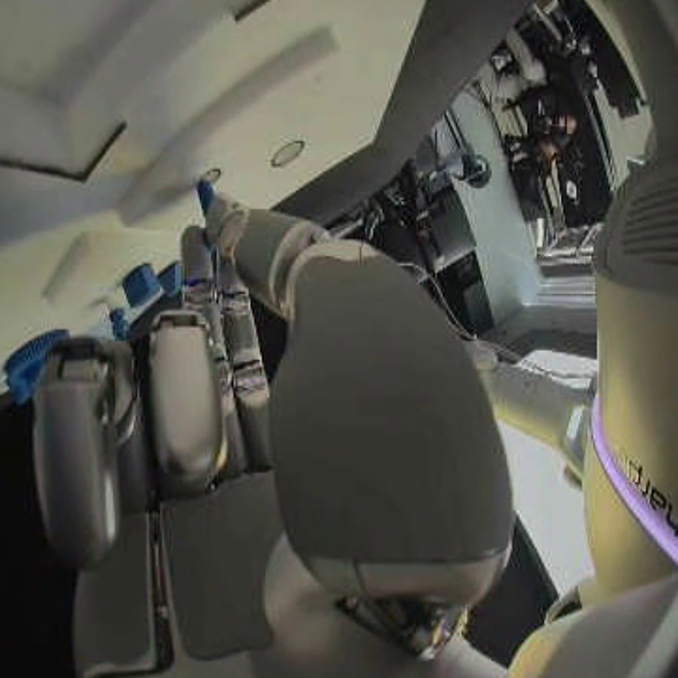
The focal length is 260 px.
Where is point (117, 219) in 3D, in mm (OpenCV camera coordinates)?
(-99, -44, 80)

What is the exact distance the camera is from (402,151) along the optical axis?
344 millimetres

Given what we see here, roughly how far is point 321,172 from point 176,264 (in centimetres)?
14.8

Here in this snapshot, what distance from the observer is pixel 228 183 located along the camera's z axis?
122 mm

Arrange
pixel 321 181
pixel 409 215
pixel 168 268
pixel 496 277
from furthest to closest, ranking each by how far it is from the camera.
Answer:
1. pixel 496 277
2. pixel 409 215
3. pixel 321 181
4. pixel 168 268

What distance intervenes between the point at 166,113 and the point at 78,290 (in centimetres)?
11.7

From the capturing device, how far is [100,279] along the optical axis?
0.352ft

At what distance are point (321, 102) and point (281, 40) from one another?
5.4cm

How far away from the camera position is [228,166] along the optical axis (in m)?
0.106

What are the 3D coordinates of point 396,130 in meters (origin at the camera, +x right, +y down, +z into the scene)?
(0.069, -0.177, 0.237)

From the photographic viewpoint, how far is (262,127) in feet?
0.313

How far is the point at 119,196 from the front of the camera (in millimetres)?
71

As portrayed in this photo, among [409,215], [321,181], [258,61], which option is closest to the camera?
[258,61]

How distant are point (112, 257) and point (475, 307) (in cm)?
331.5

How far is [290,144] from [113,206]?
10.0 centimetres

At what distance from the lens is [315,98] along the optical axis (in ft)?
0.340

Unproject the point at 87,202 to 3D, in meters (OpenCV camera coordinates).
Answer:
(-0.093, -0.042, 0.058)

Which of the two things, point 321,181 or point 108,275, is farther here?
point 321,181

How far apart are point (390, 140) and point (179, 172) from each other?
0.252 meters

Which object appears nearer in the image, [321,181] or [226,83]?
[226,83]

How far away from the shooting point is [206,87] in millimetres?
58

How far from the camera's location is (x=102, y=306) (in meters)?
0.141

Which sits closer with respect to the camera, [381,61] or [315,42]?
[315,42]
